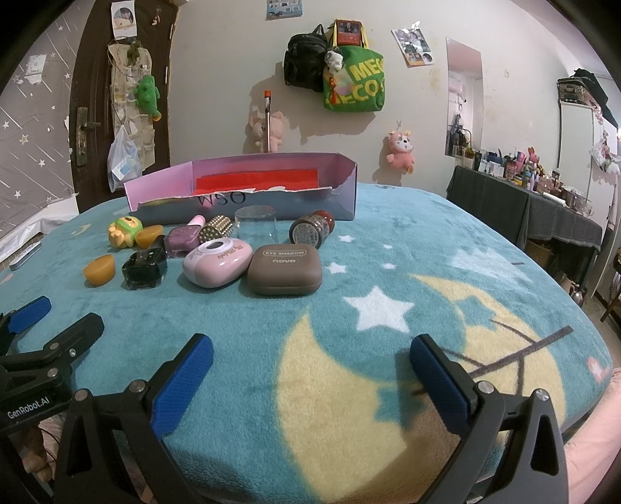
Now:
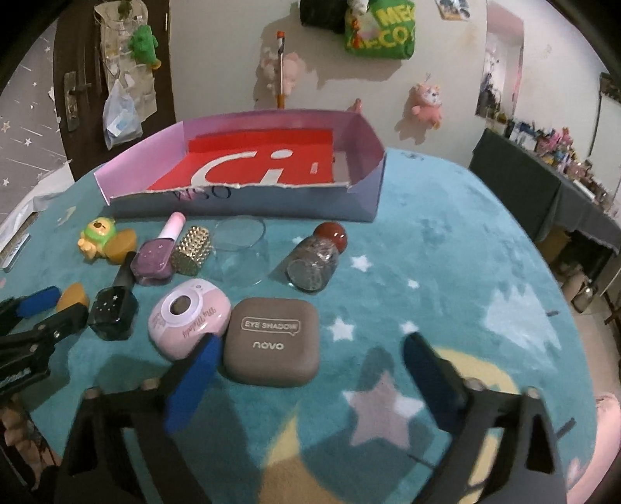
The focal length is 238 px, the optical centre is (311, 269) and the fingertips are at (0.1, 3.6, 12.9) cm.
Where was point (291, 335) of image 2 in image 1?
[300, 256]
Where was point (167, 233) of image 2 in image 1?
[193, 223]
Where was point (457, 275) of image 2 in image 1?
[423, 242]
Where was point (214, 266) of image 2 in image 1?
[237, 234]
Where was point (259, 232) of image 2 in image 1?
[272, 210]
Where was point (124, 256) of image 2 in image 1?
[154, 238]
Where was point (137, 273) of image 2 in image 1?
[168, 245]
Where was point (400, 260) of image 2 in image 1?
[377, 236]
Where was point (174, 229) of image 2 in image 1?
[197, 223]
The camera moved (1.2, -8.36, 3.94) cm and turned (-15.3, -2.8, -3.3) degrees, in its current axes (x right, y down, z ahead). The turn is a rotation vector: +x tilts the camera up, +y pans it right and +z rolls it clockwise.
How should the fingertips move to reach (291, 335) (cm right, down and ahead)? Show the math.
Same point in image 1: (300, 256)
Lens distortion: small
Corrected for the turn = (300, 256) rotated by (15.3, 2.8, 3.3) degrees = (314, 189)
Disparity in y = 189 - 335 = -146 px
Pixels from centre = 189 - 269 = -80 px
Depth = (focal length · move down - pixels from centre · move ahead) / disparity = (238 · (-8.36) - (-80) · 3.94) / (-146) = (-1989.68 - (-315.2)) / (-146) = -1674.48 / (-146) = 11.5 cm
Right of the camera = (x - centre x) · depth / focal length = (291 - 311) · 11.5 / 238 = -1.0 cm
Down from the camera = (y - centre y) · depth / focal length = (335 - 269) · 11.5 / 238 = 3.2 cm
Offset = (right, down, depth) - fingertips = (-1.0, 3.2, 11.5) - (0.1, 3.6, 12.9) = (-1.1, -0.4, -1.4) cm
Between the fingers? yes
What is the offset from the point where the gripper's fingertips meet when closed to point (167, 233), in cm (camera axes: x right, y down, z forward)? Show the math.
Same point in image 1: (193, 223)
Lens distortion: significant, but it mostly cancels in the depth
Corrected for the turn = (193, 223) rotated by (15.3, 2.8, 3.3) degrees = (202, 147)
Disparity in y = 147 - 233 = -86 px
Pixels from centre = 147 - 269 = -122 px
Depth = (focal length · move down - pixels from centre · move ahead) / disparity = (238 · (-8.36) - (-122) · 3.94) / (-86) = (-1989.68 - (-480.68)) / (-86) = -1509 / (-86) = 17.5 cm
Right of the camera ≈ -12.2 cm
Down from the camera ≈ -3.1 cm
Offset = (right, down, depth) - fingertips = (-12.2, -3.1, 17.5) - (0.1, 3.6, 12.9) = (-12.3, -6.7, 4.6) cm
Between the fingers? no
